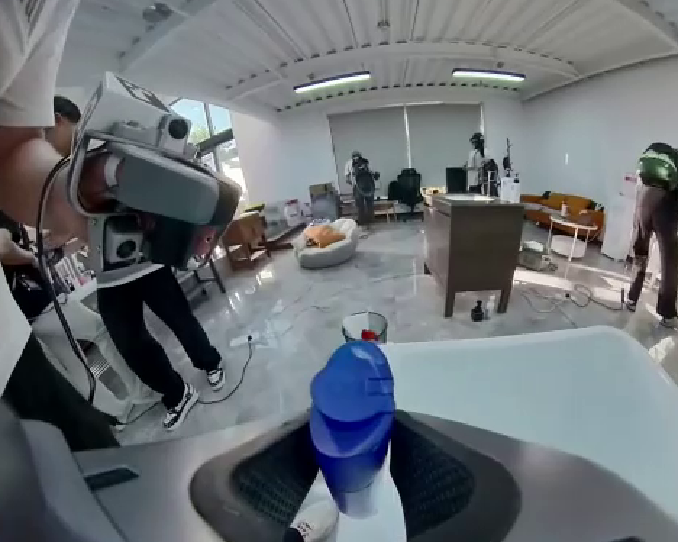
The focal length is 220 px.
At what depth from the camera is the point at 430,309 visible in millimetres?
1546

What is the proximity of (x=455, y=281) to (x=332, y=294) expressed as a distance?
43.42 inches

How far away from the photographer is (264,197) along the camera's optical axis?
5487 millimetres

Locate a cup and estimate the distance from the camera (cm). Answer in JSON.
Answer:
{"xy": [362, 328], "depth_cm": 116.8}

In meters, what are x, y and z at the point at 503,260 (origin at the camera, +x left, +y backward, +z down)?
(-1.015, -1.162, -0.096)

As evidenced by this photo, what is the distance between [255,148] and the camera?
5.045 metres

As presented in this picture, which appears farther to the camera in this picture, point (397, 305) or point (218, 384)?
point (397, 305)

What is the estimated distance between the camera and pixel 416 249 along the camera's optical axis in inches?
110.37

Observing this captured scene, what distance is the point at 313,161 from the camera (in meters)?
4.997

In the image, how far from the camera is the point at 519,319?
1.209 metres

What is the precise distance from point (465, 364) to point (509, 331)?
1.134 metres

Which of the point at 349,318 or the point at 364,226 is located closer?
the point at 349,318

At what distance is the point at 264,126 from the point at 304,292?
4784 mm

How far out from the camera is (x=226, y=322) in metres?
1.872

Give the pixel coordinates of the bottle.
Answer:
(354,403)

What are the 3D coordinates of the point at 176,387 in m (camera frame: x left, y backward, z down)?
(0.968, -1.008, 0.641)

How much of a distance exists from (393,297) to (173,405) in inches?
69.13

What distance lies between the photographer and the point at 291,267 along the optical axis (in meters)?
2.951

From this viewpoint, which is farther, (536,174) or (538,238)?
(536,174)
